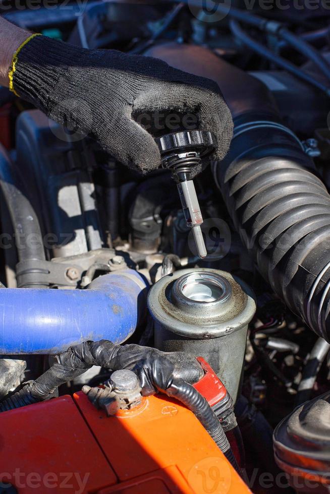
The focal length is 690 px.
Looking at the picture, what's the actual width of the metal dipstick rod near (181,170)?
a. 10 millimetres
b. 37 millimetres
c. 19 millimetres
b.
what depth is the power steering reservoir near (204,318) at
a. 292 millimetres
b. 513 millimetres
b.
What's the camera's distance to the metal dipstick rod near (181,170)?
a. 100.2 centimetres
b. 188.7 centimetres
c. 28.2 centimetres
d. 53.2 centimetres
d.
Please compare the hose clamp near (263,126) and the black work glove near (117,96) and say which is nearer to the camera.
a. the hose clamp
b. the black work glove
b.
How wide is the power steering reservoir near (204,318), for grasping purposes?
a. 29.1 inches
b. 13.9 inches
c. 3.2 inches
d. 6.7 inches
c.
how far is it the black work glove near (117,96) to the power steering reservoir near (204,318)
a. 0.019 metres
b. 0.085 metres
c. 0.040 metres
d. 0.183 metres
d.
